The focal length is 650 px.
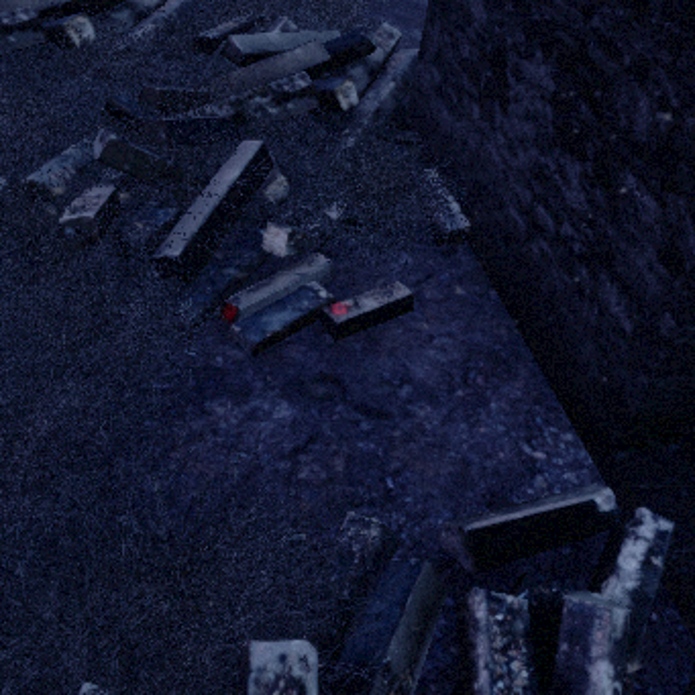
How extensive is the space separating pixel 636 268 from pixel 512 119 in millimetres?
1379

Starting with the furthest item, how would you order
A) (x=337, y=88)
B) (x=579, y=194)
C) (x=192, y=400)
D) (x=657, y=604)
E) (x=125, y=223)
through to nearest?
(x=337, y=88)
(x=125, y=223)
(x=192, y=400)
(x=579, y=194)
(x=657, y=604)

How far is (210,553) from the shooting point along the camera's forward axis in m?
2.54

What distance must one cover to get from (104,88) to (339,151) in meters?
1.52

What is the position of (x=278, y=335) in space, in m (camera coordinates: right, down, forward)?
(-0.33, -0.09, 3.52)

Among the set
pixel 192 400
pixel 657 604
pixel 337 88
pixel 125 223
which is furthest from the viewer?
pixel 337 88

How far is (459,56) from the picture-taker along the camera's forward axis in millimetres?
4174

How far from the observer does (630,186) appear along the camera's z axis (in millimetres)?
2609

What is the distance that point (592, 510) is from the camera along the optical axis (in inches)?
109

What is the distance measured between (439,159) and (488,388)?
6.77 feet

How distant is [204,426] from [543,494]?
1.57 meters

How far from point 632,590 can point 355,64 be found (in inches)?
174

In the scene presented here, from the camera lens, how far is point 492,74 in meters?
3.74

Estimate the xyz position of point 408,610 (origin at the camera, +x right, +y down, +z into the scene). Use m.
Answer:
(0.23, 0.86, 2.36)

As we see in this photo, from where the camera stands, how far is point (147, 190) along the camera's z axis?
399 centimetres

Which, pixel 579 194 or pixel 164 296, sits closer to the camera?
pixel 579 194

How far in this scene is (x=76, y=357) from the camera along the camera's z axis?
3219 millimetres

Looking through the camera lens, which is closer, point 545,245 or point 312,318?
point 545,245

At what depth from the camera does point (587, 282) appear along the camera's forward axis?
304 cm

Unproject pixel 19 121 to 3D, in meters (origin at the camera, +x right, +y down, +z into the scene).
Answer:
(-1.85, -1.34, 4.00)

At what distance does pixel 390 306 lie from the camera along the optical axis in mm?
3707

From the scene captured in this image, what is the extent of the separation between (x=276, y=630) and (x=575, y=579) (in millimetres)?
1281
